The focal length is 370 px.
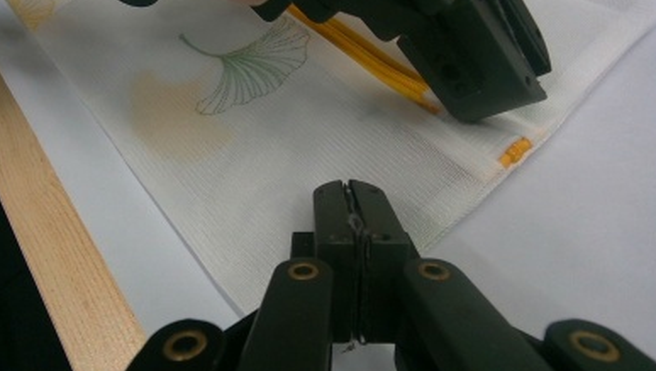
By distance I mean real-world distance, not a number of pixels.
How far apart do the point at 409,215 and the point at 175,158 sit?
0.086 m

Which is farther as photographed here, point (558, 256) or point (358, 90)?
point (358, 90)

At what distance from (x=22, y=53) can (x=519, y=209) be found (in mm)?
219

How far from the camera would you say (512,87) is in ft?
0.332

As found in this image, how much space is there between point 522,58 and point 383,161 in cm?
4.8

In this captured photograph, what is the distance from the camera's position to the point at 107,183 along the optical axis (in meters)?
0.133

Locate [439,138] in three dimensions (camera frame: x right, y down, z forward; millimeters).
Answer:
(36, -15, 119)

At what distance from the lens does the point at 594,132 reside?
0.388 ft

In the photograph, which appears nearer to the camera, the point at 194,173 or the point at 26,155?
the point at 194,173

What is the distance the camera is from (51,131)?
0.146 meters

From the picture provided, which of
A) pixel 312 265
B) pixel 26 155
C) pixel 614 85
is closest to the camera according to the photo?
pixel 312 265

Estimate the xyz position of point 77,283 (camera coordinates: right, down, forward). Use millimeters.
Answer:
(-93, 36, 131)

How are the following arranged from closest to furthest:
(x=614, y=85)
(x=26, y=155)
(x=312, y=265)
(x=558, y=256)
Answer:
(x=312, y=265)
(x=558, y=256)
(x=614, y=85)
(x=26, y=155)

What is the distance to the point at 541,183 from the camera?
113mm

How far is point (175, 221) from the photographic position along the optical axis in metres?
0.123

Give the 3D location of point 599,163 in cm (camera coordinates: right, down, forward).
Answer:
(8.2, -0.7, 11.4)

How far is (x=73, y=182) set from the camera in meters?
0.134

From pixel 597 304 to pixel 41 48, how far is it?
0.776ft

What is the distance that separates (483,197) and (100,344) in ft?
0.435

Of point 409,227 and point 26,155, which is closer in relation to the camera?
point 409,227

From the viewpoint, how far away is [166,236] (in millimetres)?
121

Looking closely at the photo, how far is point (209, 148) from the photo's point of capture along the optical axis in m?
0.133

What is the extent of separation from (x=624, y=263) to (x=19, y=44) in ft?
0.832
